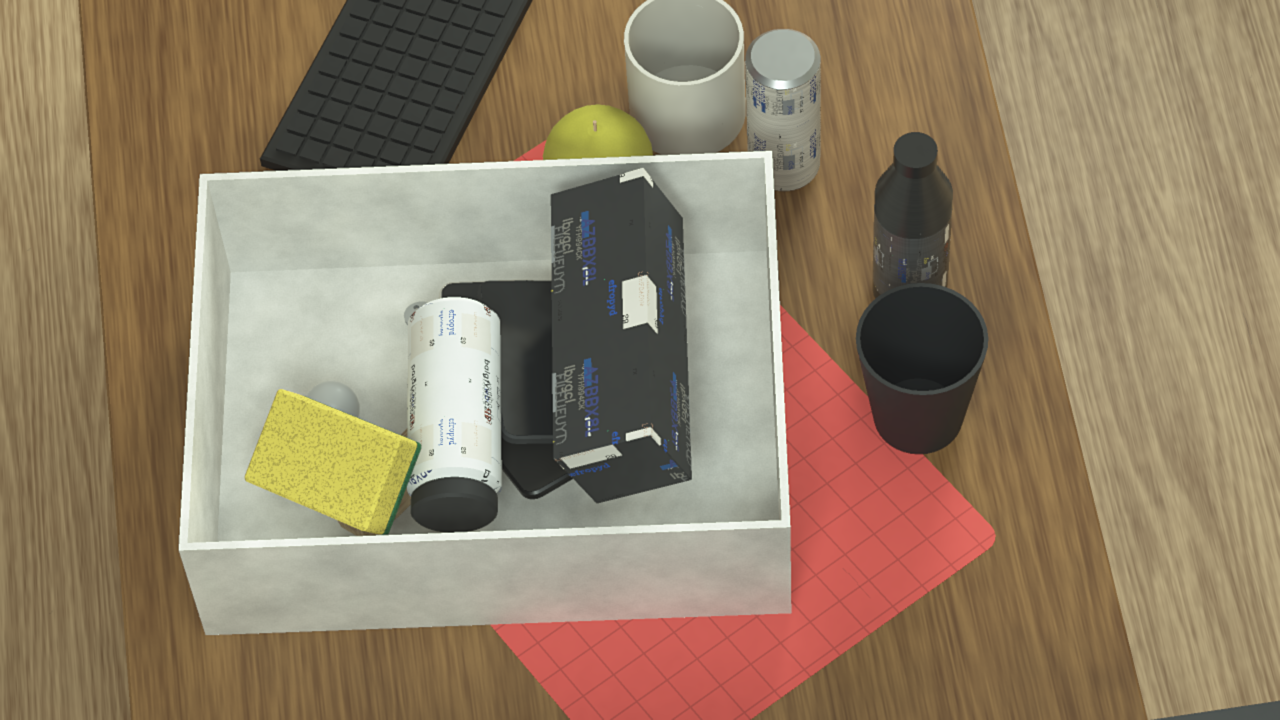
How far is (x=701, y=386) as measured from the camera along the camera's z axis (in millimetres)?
2491

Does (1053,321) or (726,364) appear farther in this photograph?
(1053,321)

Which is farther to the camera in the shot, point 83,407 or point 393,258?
point 83,407

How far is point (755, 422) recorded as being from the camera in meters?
2.47

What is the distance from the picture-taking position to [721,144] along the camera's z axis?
2.60 metres

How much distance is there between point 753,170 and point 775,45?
9.3 centimetres

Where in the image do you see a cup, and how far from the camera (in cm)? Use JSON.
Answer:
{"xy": [920, 364], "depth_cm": 247.4}

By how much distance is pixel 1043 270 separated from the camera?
3312 millimetres

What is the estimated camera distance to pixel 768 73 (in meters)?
2.47

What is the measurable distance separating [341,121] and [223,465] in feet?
0.97

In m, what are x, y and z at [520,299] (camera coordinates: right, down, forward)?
(-0.084, -0.043, 2.478)

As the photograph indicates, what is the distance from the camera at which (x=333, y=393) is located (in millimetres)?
2455

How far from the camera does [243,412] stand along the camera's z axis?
2.50m

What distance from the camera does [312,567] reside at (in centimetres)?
232.8

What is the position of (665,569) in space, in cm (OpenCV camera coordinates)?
(1.7, 13.9, 234.0)

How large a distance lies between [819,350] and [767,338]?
0.125 feet

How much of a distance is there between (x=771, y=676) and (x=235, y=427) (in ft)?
1.40

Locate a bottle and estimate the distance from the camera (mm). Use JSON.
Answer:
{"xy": [912, 217], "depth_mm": 2414}

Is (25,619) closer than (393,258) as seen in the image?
No
